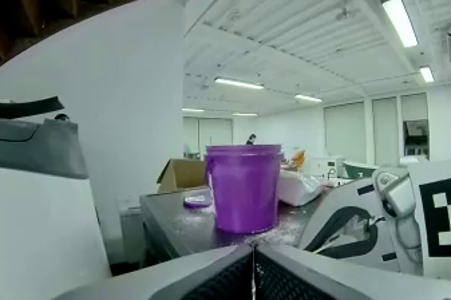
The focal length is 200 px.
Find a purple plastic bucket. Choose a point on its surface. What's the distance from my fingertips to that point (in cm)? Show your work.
Where the fingertips would meet: pixel (263, 235), depth: about 11.0 cm
Purple plastic bucket: pixel (244, 189), depth: about 35.8 cm
Ahead = object depth - fingertip depth = 35.8 - 11.0 = 24.8 cm
Right of the fingertips: about -1.8 cm
Down from the fingertips: about 3.0 cm
Distance = sqrt(ahead^2 + right^2 + down^2) = sqrt(24.8^2 + (-1.8)^2 + 3.0^2) = 25.0 cm
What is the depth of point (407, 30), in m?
1.752
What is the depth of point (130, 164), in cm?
152.0
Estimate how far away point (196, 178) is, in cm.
127.0
